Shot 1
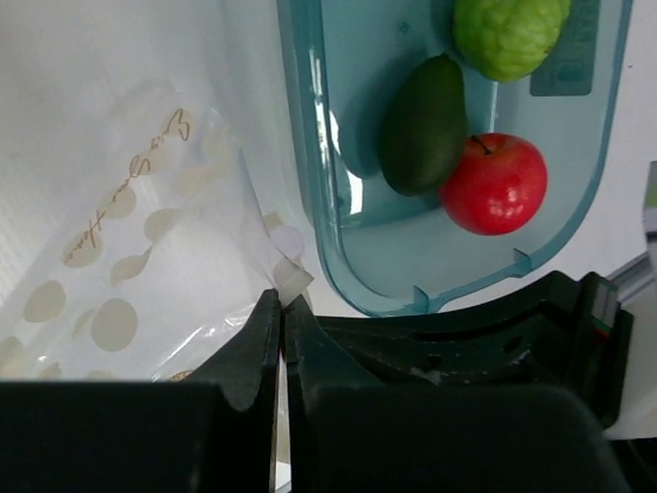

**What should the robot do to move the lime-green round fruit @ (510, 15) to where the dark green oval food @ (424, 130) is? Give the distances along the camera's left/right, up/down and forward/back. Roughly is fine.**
2 inches to the left; 3 inches down; 1 inch forward

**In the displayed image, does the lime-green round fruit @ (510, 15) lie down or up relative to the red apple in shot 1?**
up

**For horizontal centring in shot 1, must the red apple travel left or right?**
left

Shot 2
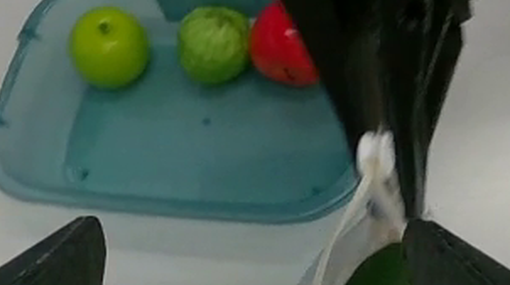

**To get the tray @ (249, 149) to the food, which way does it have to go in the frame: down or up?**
up

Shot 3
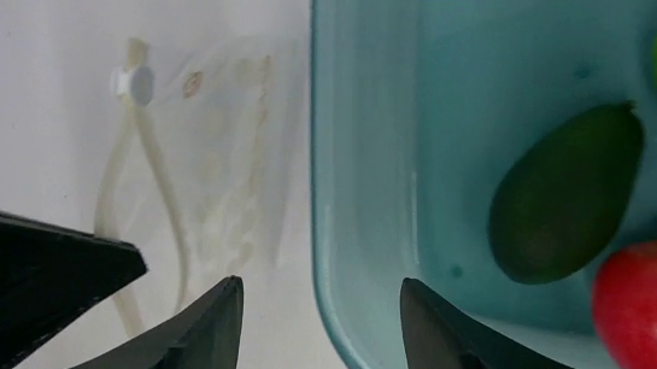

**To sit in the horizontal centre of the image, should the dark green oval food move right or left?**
left

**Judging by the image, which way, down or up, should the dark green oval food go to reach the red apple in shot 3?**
down

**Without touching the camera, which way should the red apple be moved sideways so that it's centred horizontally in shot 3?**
left

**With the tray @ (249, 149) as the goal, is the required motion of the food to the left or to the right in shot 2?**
right

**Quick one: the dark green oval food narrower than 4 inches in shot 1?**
yes

